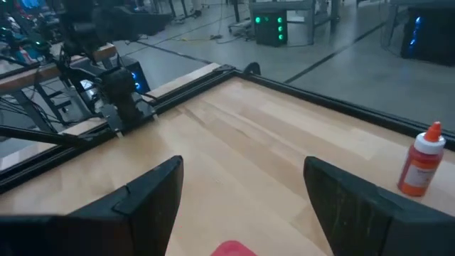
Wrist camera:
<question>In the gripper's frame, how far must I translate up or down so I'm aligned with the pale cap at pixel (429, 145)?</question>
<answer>65mm down</answer>
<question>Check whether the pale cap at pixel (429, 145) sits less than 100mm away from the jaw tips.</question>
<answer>No</answer>
